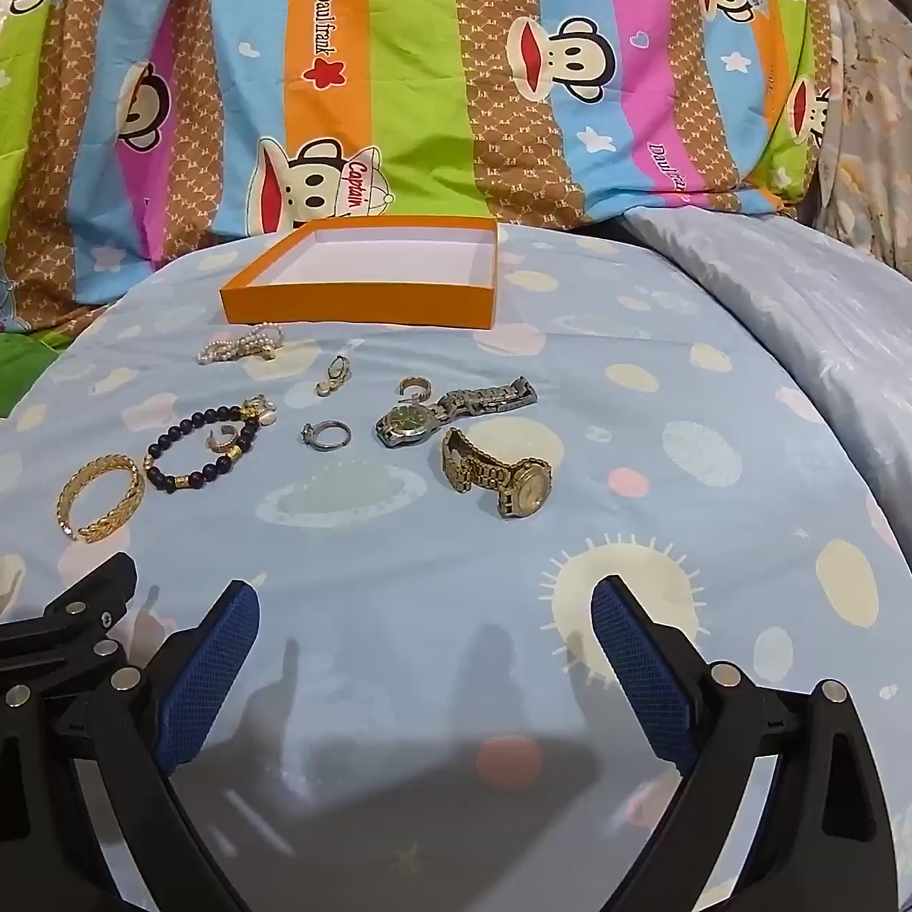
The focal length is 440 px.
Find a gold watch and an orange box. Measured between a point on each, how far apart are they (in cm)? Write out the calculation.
Gold watch: at (520, 484), depth ≈ 17.4 cm
Orange box: at (338, 269), depth ≈ 38.0 cm
Gap across the image ≈ 22.8 cm
Depth gap = 38.0 - 17.4 = 20.6 cm
Total distance = sqrt(gap across the image^2 + depth gap^2) = sqrt(22.8^2 + 20.6^2) = 30.7 cm
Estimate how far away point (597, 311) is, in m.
0.312
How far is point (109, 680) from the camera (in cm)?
6.2
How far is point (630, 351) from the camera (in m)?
0.271
